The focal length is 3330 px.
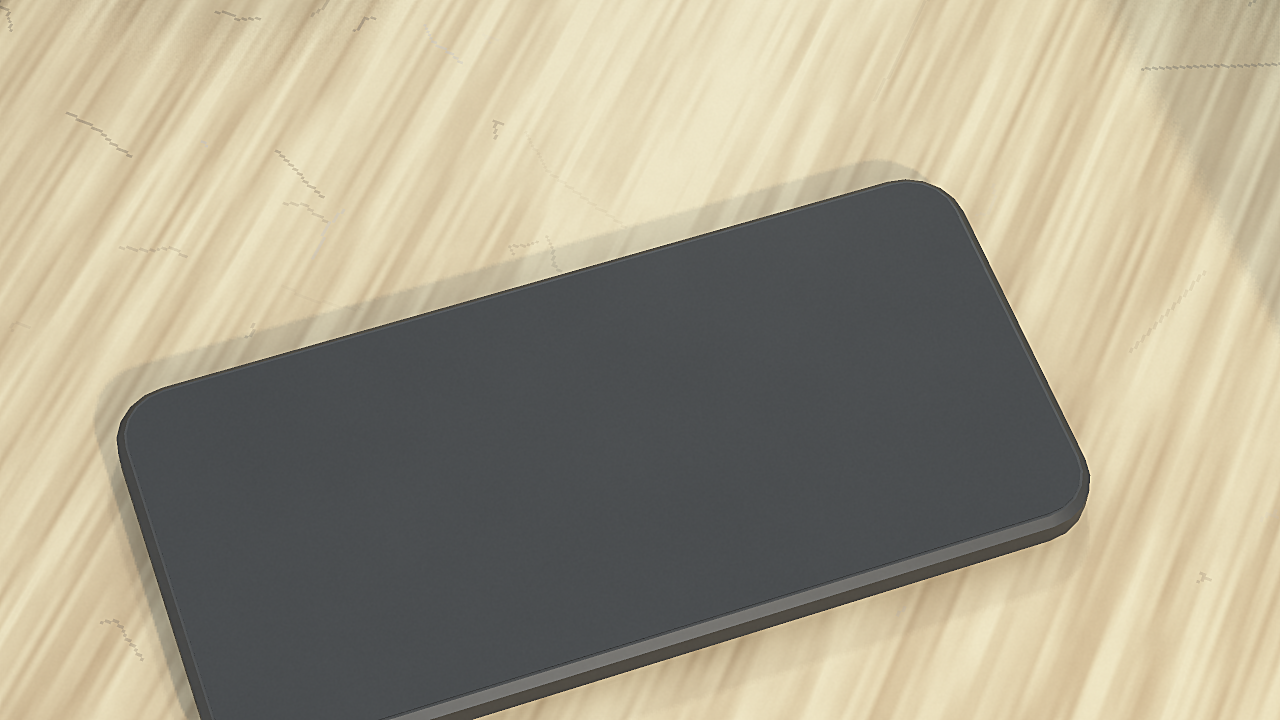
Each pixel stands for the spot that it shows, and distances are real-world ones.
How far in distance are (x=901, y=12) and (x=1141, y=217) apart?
64mm

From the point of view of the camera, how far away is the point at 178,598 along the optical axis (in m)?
0.569

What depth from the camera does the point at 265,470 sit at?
58.2 cm

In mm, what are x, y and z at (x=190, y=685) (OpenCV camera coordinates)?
(-76, 55, 565)

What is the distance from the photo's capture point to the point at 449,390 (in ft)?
1.942

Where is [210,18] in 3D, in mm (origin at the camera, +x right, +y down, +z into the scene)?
(-83, -66, 645)

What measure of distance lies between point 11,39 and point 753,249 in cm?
15.1

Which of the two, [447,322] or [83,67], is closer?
[447,322]

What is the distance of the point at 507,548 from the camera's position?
57.5cm

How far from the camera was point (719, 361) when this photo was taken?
23.48 inches

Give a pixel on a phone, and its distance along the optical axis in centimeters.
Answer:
[600,467], 58.4 centimeters

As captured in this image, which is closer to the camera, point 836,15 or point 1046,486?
point 1046,486

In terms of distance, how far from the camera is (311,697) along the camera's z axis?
559 millimetres

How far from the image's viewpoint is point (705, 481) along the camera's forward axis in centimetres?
58.3

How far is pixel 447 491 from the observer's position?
0.581m

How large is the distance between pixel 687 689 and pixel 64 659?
10.7 centimetres
